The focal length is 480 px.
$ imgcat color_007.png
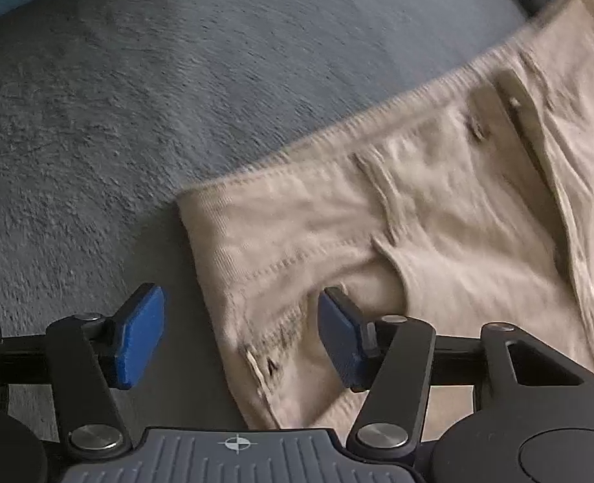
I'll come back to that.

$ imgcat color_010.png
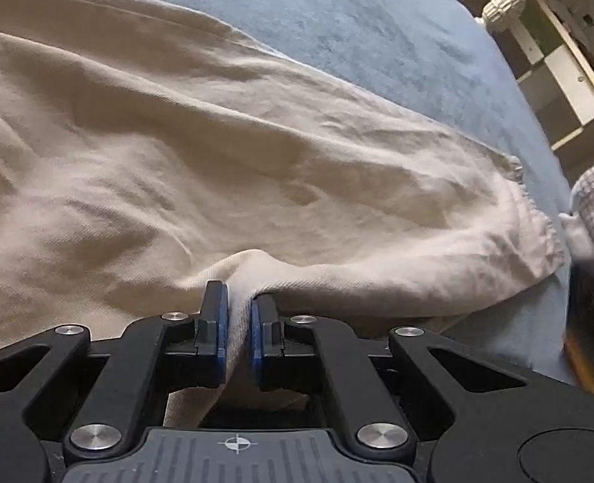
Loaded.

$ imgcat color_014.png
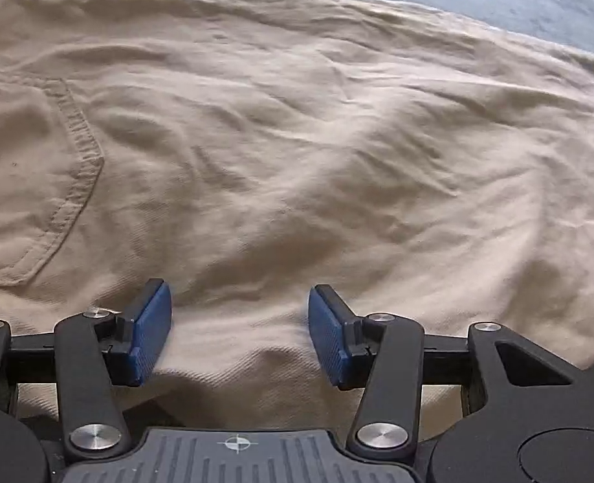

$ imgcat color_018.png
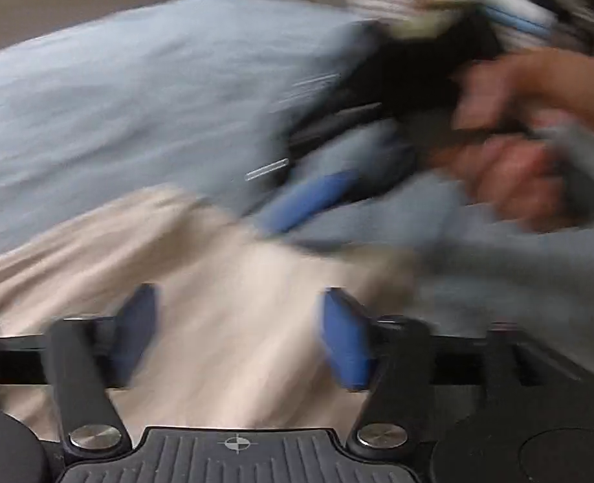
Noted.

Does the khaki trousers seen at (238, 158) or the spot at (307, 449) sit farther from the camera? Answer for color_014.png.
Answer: khaki trousers seen at (238, 158)
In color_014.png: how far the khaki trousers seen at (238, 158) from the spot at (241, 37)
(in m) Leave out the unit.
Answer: 0.100
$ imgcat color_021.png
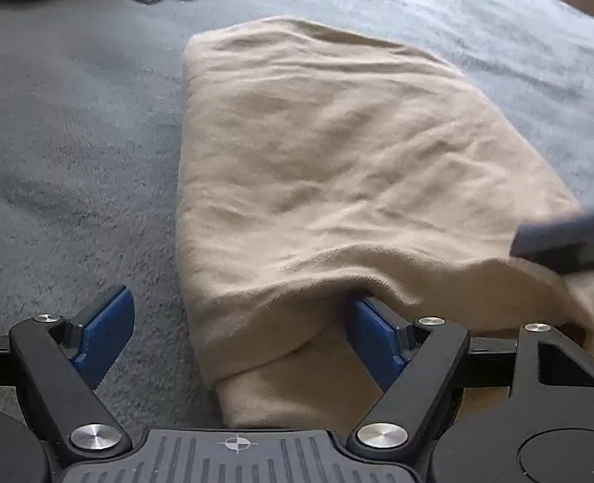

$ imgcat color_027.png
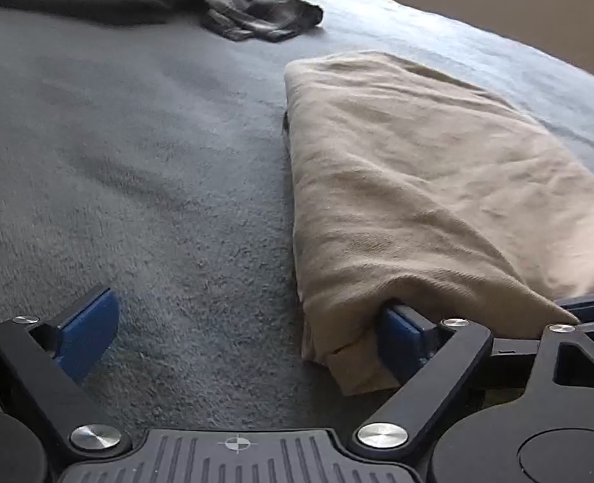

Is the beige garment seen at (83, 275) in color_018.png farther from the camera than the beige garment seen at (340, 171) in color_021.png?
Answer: Yes
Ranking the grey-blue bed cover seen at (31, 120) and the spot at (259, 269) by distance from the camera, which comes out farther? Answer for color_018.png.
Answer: grey-blue bed cover seen at (31, 120)
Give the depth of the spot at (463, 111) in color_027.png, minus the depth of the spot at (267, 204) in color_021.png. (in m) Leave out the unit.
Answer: 0.096
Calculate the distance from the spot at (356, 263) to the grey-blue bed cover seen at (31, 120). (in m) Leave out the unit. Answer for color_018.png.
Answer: 0.410
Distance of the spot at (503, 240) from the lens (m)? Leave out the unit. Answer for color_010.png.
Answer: 0.418
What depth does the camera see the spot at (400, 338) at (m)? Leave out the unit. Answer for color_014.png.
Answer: 0.098
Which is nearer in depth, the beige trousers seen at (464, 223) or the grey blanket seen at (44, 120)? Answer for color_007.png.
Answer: grey blanket
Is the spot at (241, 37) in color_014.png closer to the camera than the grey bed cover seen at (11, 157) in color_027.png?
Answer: No
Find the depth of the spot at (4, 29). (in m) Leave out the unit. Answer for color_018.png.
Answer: 1.227
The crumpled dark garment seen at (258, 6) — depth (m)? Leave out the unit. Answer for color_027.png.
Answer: 0.490
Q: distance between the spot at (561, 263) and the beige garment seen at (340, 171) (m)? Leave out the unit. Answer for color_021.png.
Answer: 0.109
